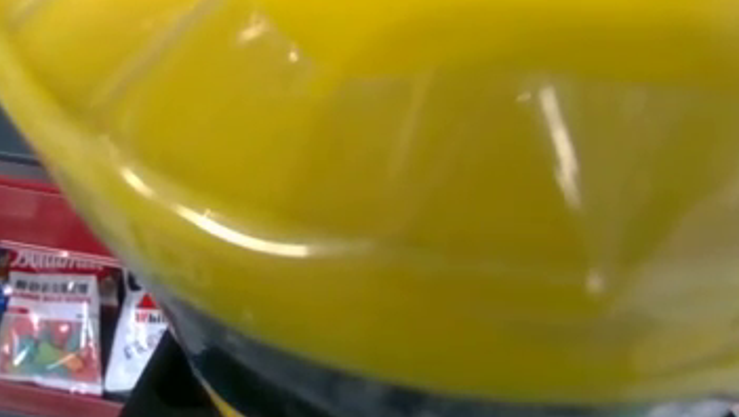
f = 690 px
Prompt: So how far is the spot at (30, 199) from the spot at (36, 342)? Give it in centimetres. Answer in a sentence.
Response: The actual distance between the spot at (30, 199) and the spot at (36, 342) is close to 44.6 cm.

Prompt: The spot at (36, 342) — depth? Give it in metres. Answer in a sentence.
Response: Along the camera's viewing axis, the spot at (36, 342) is 0.704 m out.

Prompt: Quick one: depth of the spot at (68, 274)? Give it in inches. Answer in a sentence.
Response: In camera coordinates, the spot at (68, 274) has a depth of 28.2 in.

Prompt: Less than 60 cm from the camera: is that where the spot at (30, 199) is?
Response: Yes

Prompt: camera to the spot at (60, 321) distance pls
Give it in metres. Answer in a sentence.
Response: The depth of the spot at (60, 321) is 0.705 m.

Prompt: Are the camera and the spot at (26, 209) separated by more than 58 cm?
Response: No

